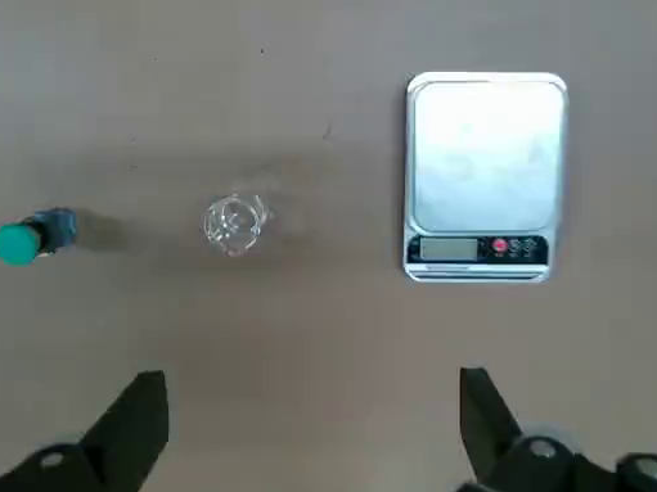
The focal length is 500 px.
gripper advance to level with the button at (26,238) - 0.27 m
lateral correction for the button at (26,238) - left
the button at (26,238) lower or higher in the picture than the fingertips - higher
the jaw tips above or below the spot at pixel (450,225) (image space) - below
